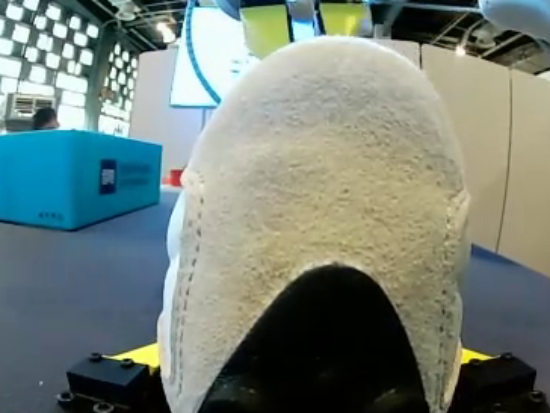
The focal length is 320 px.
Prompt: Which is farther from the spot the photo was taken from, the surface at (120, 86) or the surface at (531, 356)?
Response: surface at (120, 86)

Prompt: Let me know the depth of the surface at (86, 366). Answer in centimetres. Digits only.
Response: 6

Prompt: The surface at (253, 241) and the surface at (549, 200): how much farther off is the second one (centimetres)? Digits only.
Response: 186

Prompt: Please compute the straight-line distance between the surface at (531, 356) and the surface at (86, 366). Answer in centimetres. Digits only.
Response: 23

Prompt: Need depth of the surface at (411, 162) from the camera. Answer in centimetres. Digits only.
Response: 6

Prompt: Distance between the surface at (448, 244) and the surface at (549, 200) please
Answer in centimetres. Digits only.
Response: 289

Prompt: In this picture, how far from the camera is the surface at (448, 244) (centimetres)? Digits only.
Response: 6

